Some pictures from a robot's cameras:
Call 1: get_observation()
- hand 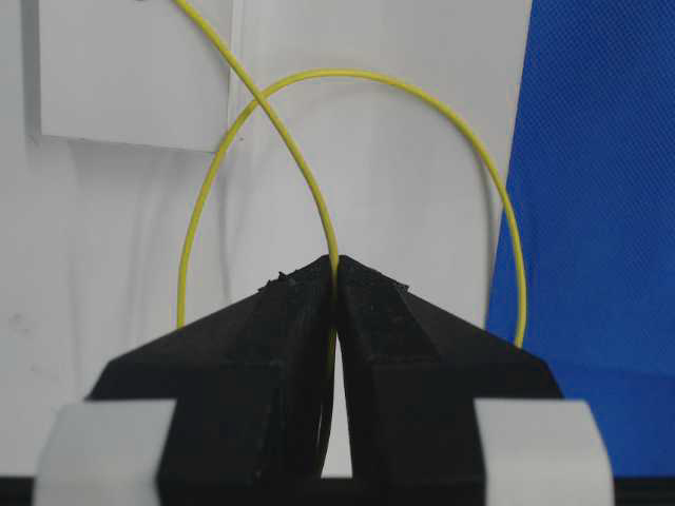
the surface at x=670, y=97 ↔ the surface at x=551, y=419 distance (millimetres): 191
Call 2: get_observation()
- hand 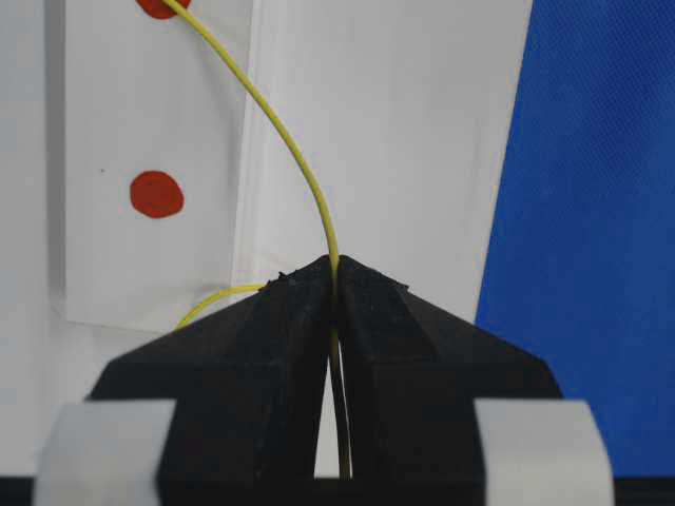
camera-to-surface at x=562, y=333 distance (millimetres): 258
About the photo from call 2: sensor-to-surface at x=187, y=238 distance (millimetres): 220
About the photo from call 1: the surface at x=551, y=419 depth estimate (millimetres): 70
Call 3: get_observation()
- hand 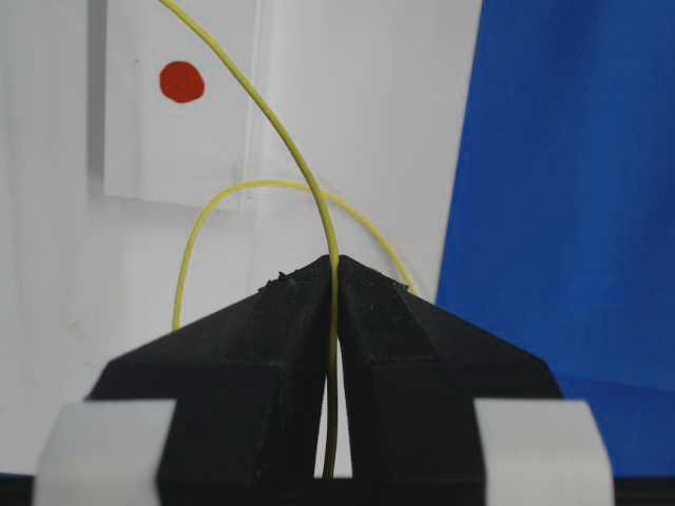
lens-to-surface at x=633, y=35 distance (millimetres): 280
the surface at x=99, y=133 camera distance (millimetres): 285
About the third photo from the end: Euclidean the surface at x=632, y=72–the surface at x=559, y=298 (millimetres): 81
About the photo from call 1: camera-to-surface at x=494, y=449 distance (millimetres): 67
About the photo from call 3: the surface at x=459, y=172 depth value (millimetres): 297
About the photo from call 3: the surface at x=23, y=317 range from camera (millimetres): 307
